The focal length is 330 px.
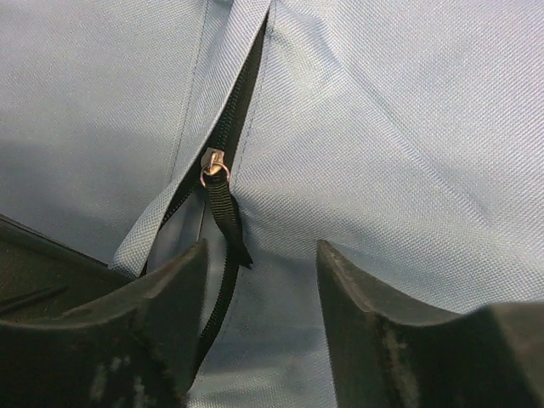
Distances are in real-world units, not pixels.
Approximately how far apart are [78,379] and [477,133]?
168mm

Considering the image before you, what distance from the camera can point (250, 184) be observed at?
147 millimetres

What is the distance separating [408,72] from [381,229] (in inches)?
3.05

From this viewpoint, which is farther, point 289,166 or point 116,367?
point 289,166

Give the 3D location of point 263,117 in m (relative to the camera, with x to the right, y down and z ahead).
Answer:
(-0.005, -0.040, 0.151)

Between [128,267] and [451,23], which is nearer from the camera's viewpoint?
[128,267]

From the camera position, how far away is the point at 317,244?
0.146m

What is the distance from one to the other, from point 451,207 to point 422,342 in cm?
12.6

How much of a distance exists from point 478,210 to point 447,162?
0.085ft

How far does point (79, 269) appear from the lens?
109mm

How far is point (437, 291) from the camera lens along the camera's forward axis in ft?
0.525

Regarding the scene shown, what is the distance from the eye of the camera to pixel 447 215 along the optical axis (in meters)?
0.153

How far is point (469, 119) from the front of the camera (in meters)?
0.151

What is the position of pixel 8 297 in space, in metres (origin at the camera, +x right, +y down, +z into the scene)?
(-0.077, 0.026, 0.095)

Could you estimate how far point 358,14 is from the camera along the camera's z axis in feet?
0.519

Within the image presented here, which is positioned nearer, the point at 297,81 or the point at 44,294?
the point at 44,294

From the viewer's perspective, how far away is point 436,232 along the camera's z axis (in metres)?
0.153
